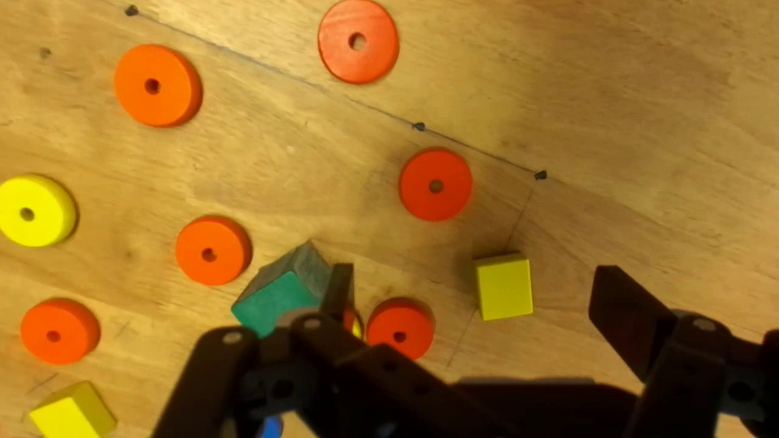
Q1. What's the minimum gripper opening that fits around the yellow block at (505, 287) (mm)? Reply in plain English.
A1. Looks like 28 mm.

Q2. I want to know how far the yellow block at (505, 287) is from the camera. Answer in mm. Reply in plain English.
A2. 230 mm from the camera.

